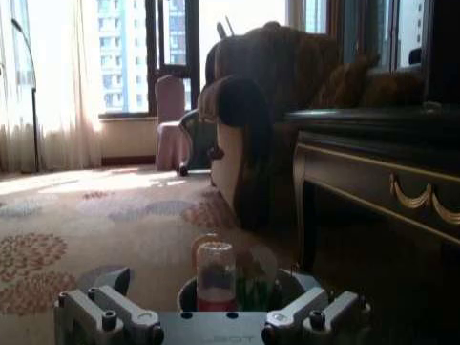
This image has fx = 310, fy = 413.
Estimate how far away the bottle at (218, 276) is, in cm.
51.4
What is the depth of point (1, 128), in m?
3.946
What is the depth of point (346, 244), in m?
1.578
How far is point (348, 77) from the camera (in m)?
1.951
